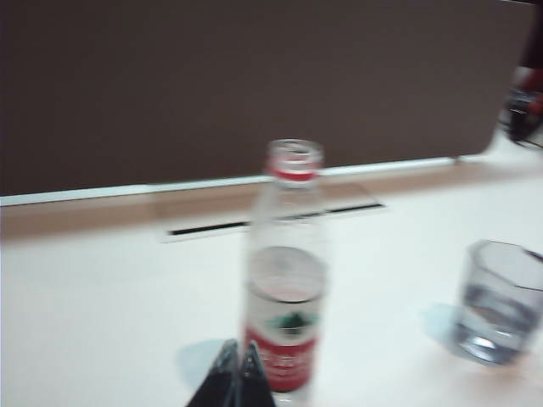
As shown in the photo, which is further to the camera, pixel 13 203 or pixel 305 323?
pixel 13 203

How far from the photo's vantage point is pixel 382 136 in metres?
0.766

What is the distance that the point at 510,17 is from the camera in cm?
72.5

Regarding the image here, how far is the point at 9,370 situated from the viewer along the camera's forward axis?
1.105 feet

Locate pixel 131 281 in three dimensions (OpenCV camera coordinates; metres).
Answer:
(-0.172, 0.090, 0.454)

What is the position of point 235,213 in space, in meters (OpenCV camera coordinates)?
(-0.070, 0.014, 0.618)

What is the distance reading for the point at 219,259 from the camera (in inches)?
19.85

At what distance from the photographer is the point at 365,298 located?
46.2 centimetres

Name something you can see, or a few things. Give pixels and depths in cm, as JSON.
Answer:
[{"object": "table", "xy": [103, 297], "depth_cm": 42.7}, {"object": "bottle", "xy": [286, 289], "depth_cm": 25.4}]

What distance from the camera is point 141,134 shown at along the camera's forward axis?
58.8cm

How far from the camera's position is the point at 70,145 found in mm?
558

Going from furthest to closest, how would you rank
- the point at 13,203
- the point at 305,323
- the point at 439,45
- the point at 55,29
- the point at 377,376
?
the point at 439,45 > the point at 13,203 > the point at 55,29 > the point at 377,376 > the point at 305,323

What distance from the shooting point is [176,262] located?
0.493 m

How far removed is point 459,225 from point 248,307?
493 millimetres

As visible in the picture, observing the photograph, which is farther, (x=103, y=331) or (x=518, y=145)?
(x=518, y=145)

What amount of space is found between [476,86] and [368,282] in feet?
1.754

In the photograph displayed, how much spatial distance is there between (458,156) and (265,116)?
493 millimetres

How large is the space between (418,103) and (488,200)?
0.757 ft
